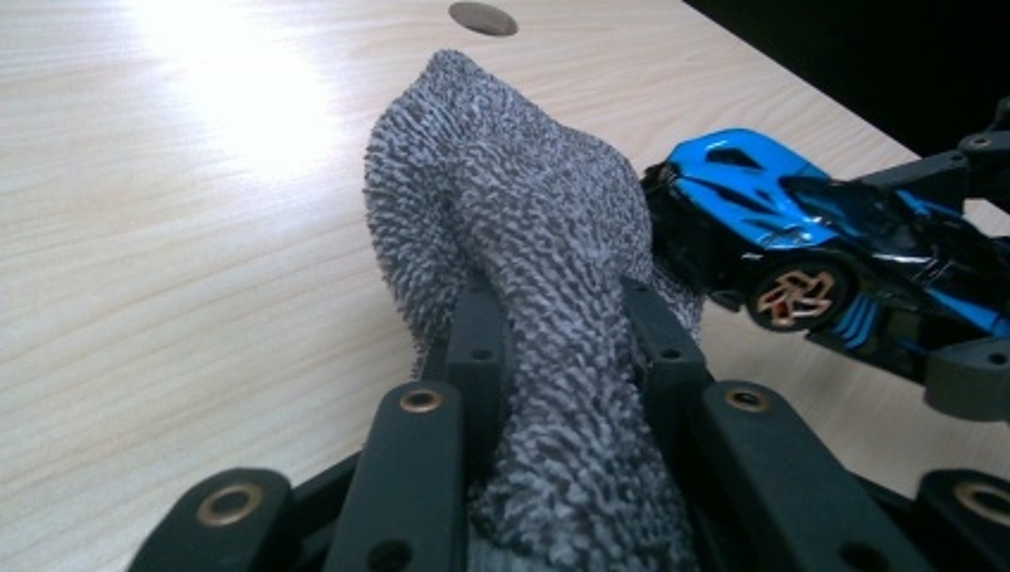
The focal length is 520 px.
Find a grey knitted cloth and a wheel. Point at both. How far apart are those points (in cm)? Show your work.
Grey knitted cloth: at (503, 196), depth ≈ 8.7 cm
Wheel: at (796, 296), depth ≈ 11.9 cm
Difference in the image plane ≈ 7.0 cm
Depth difference = 11.9 − 8.7 = 3.2 cm
Straight-line distance = √(difference in the image plane² + depth difference²) = √(7.0² + 3.2²) = 7.7 cm
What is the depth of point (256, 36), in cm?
27.0
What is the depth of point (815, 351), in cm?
22.9
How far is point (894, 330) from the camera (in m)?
0.12
